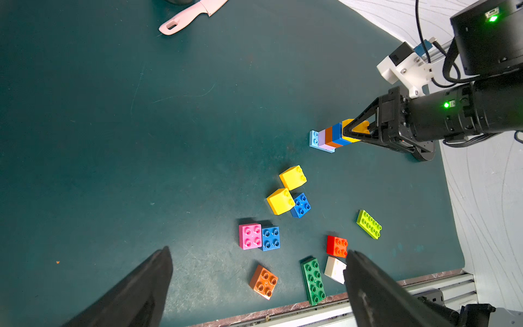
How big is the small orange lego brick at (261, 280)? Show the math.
Real size ~ 3.7 cm
Edges: (253, 275), (273, 288)
Size in the image = sqrt((273 - 253)**2 + (288 - 275)**2) = 24 px
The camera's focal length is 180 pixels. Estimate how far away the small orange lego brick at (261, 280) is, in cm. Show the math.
Depth = focal length * real size / size in the image = 180 * 3.7 / 24 = 27.8 cm
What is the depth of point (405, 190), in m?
0.486
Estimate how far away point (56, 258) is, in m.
0.203
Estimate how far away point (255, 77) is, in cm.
35.0
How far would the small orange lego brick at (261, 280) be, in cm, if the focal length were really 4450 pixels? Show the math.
Depth = focal length * real size / size in the image = 4450 * 3.7 / 24 = 686.0 cm
